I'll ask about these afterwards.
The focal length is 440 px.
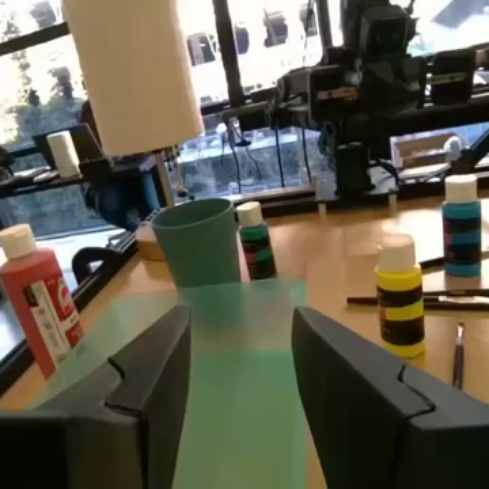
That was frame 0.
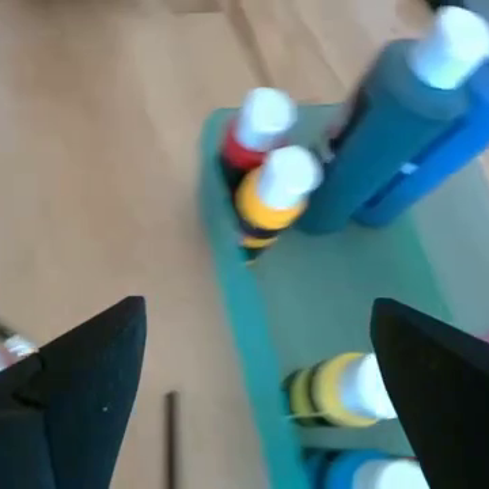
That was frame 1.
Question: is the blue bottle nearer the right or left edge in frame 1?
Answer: right

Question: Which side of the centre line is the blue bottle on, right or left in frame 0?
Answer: right

